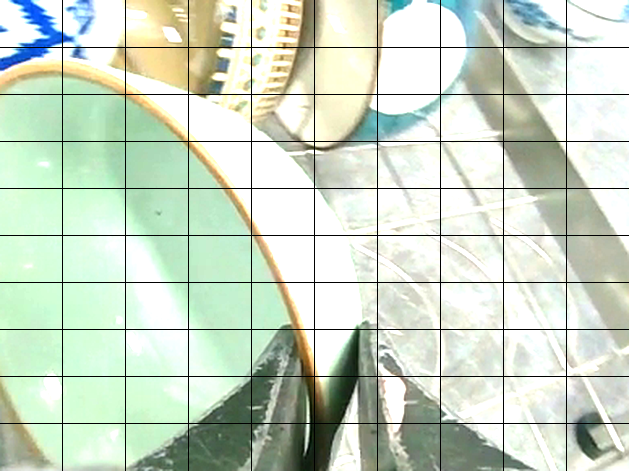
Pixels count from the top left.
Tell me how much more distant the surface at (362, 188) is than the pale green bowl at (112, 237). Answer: The depth of the surface at (362, 188) exceeds that of the pale green bowl at (112, 237) by 6.4 inches.
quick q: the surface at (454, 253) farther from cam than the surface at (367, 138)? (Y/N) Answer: Y
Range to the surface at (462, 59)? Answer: In this image, the depth of the surface at (462, 59) is roughly 10.3 inches.
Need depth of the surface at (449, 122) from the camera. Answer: The surface at (449, 122) has a depth from the camera of 16.4 inches.
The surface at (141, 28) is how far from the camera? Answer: From where the picture was taken, the surface at (141, 28) is about 11.0 inches away.
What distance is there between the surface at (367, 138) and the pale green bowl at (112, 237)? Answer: Straight-line distance, the surface at (367, 138) to the pale green bowl at (112, 237): 4.6 inches.
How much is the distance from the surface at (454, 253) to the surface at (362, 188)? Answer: The surface at (454, 253) and the surface at (362, 188) are 2.3 inches apart.
